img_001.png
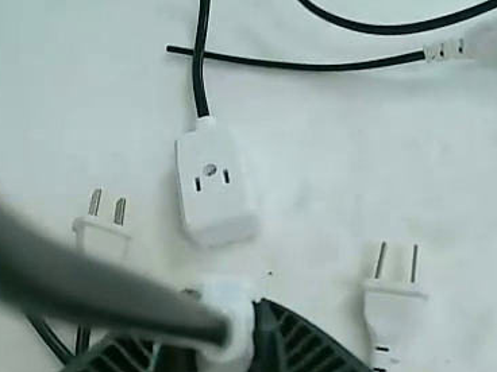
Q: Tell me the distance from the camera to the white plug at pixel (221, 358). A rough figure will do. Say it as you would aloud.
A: five inches
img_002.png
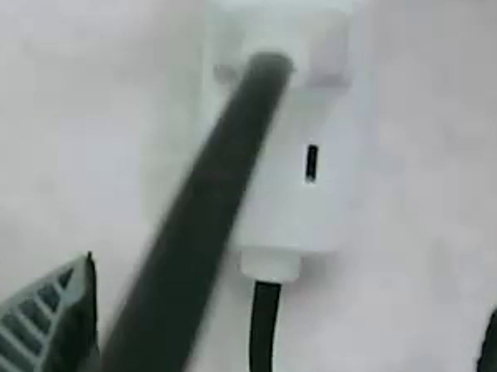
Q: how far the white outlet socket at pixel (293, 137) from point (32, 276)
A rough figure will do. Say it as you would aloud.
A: three inches
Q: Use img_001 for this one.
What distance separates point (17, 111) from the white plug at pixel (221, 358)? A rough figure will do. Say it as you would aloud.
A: nine inches
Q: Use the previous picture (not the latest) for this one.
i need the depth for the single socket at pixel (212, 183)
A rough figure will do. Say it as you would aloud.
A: nine inches
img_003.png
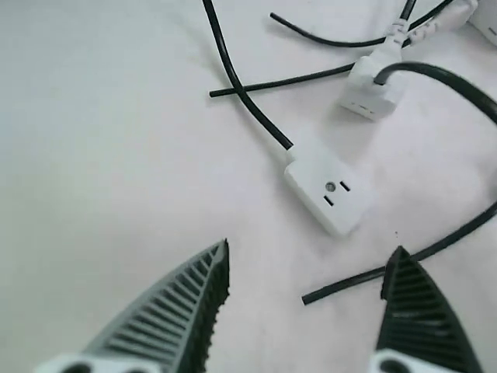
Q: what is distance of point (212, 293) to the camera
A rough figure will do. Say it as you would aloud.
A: four inches
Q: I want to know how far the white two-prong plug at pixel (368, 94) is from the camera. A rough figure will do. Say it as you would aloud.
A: eight inches
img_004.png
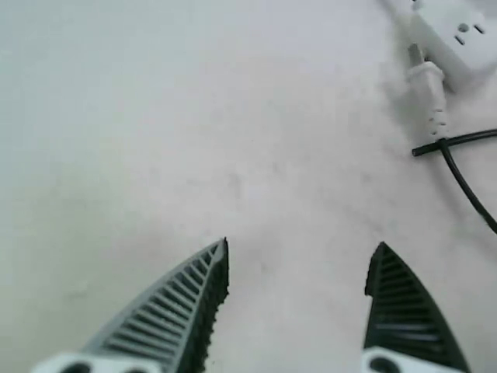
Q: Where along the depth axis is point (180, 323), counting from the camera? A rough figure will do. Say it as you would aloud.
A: three inches
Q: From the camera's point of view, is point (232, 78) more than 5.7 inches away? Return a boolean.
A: true
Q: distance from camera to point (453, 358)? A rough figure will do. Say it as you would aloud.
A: three inches
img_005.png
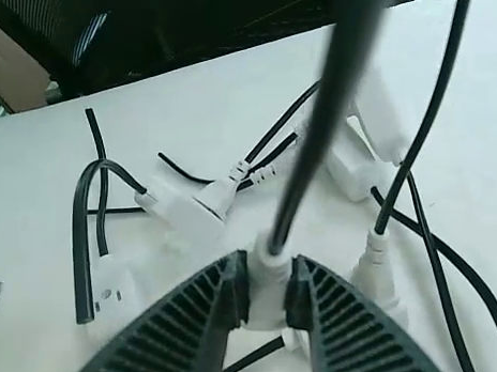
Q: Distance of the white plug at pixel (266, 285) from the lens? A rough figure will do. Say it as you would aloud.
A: five inches
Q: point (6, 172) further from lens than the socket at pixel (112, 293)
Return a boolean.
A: true
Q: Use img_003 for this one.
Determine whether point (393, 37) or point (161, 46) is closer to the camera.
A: point (393, 37)
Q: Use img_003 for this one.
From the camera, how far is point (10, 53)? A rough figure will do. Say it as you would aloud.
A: ten inches
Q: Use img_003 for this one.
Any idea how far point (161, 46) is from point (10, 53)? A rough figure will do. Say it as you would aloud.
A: four inches
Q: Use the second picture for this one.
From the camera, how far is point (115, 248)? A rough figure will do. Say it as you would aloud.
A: six inches
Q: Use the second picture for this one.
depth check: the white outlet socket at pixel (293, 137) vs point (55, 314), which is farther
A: the white outlet socket at pixel (293, 137)
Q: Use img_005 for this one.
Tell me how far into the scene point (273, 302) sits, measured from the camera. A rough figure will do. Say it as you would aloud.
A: five inches
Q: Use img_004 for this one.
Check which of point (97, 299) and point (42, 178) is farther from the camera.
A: point (42, 178)
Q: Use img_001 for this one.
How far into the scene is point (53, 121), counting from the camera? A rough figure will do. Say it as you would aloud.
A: twelve inches
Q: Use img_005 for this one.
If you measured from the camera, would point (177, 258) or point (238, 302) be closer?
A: point (238, 302)
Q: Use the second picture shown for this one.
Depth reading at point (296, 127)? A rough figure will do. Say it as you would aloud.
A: six inches
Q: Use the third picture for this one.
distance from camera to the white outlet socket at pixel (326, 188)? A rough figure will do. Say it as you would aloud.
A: eight inches
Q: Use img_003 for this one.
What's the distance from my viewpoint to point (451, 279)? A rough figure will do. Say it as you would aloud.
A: eight inches
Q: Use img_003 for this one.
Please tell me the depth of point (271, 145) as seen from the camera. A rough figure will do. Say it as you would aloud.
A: nine inches
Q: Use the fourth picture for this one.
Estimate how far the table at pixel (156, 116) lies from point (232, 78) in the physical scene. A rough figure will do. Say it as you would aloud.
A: two inches
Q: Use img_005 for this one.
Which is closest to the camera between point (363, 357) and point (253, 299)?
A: point (363, 357)
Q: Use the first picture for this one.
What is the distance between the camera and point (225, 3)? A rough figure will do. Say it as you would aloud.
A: thirteen inches
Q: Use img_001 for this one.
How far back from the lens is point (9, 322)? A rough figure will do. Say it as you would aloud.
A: ten inches
